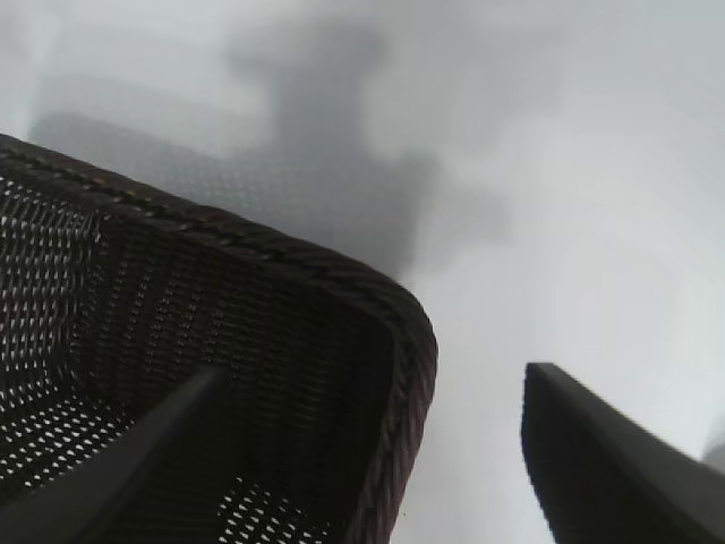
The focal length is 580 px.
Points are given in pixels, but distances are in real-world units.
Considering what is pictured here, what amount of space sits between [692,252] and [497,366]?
10.6 centimetres

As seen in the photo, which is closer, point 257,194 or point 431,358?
point 431,358

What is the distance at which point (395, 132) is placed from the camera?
0.324m

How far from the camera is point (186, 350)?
349 millimetres

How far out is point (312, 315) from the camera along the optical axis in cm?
32.7

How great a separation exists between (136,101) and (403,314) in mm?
264

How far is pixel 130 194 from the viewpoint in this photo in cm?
25.5

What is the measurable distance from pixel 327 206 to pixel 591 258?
5.63 inches

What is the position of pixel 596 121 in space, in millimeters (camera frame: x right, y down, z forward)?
(115, -69, 293)

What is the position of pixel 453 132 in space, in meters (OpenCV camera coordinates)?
(0.047, -0.069, 0.314)

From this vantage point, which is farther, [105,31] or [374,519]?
[105,31]

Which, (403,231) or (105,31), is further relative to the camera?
(105,31)

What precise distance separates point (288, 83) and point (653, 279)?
22.6 cm

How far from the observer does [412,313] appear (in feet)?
0.682

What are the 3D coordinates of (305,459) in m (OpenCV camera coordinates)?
(-0.034, 0.110, 0.321)

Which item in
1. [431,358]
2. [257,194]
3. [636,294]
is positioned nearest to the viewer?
[431,358]

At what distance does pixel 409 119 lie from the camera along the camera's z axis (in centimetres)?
32.2

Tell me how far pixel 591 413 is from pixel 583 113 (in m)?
0.236

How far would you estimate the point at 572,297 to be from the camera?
0.946ft

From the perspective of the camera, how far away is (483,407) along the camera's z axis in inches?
11.66

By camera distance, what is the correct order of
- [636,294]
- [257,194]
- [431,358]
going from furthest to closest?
[257,194]
[636,294]
[431,358]

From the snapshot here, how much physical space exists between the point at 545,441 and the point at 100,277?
1.098 ft

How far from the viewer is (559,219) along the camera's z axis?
0.294 metres
